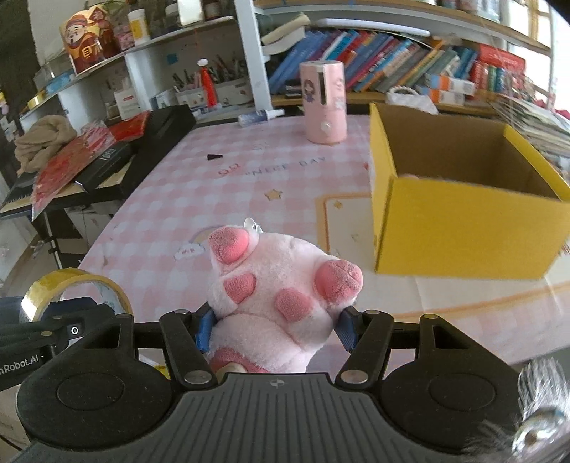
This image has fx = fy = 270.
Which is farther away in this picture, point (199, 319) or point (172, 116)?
Point (172, 116).

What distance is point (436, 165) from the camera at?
Roughly 14.4 in.

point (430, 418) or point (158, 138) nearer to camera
Point (430, 418).

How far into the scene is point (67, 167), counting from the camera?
Roughly 24.1 in.

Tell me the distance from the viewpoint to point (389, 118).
Roughly 13.4 in.

